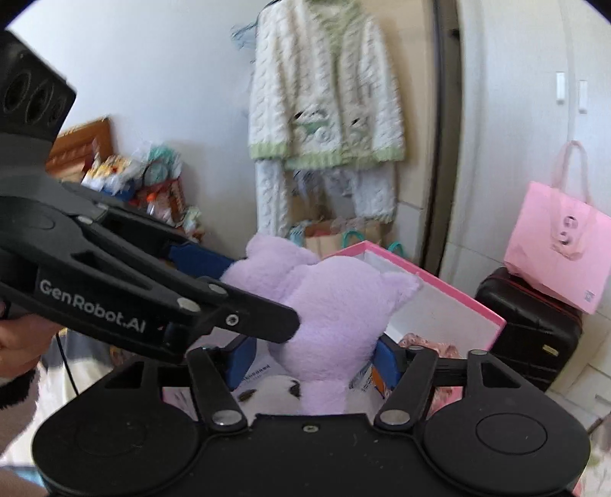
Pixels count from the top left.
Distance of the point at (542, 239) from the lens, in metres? ~0.554 m.
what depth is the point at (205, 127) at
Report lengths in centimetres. ~118.4 cm.
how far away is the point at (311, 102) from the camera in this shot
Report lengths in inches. ~29.8 in.
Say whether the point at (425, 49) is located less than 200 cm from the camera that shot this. Yes.
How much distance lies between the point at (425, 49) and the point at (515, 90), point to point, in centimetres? ~39.4 cm.
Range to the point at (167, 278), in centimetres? ~8.0 cm.
